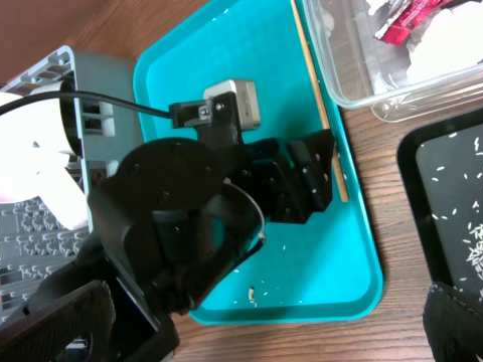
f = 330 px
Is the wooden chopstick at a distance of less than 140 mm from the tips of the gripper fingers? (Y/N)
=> N
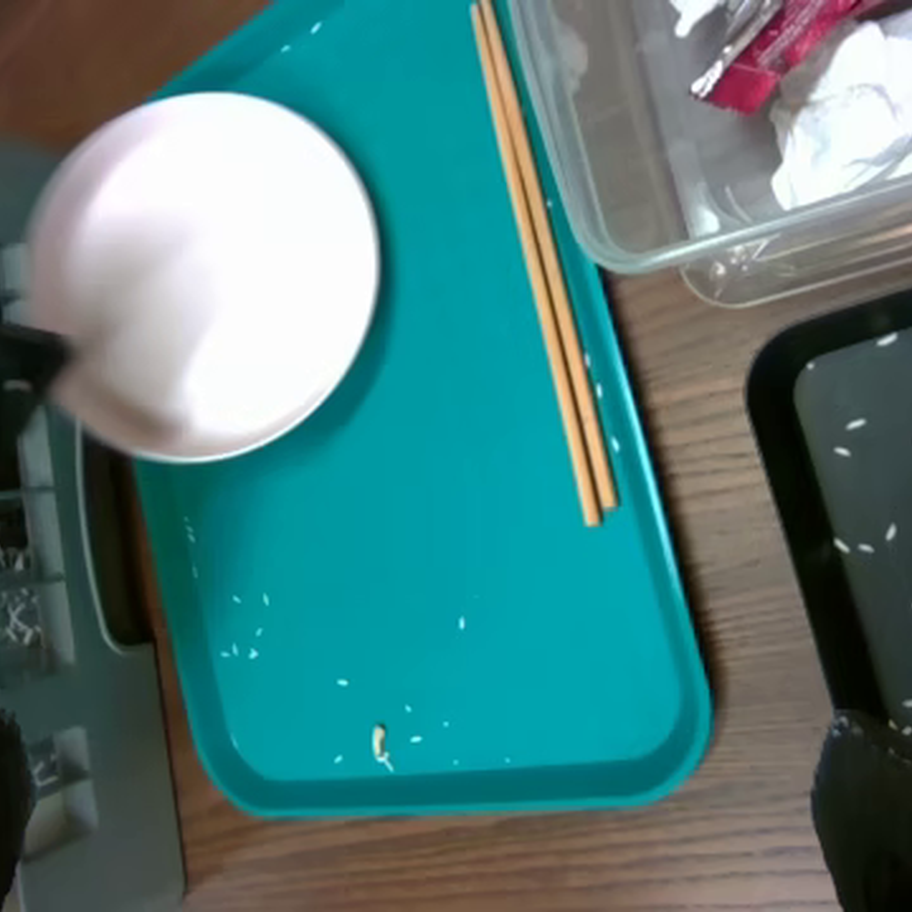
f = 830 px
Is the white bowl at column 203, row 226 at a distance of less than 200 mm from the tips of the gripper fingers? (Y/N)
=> N
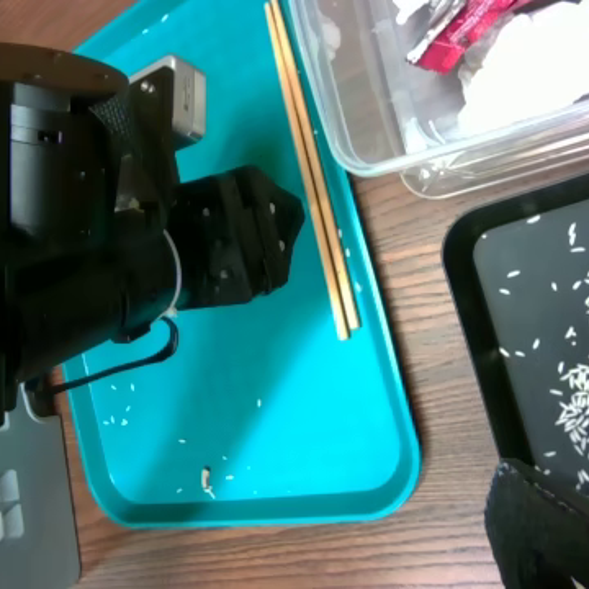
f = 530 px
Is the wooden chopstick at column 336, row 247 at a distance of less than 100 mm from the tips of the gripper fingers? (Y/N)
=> N
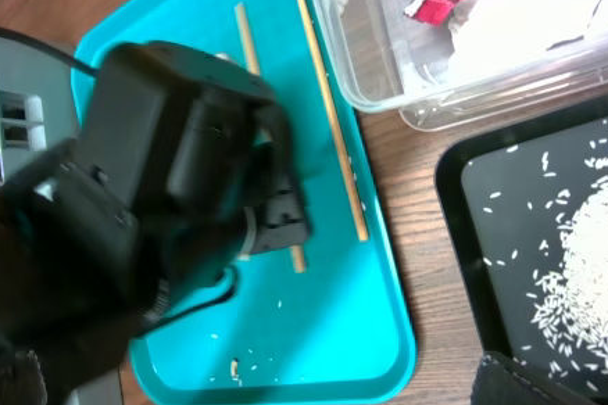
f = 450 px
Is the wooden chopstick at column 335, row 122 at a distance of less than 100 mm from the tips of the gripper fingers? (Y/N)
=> N
